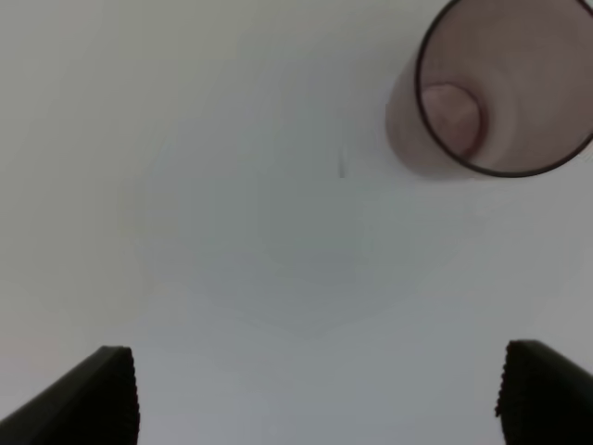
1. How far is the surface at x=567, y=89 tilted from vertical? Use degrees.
12
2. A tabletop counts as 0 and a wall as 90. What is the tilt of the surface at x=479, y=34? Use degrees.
90
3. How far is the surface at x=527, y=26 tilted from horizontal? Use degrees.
83
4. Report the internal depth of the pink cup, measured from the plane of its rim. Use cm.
9.4
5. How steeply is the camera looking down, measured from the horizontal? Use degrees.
89
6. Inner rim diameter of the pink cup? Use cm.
6.0
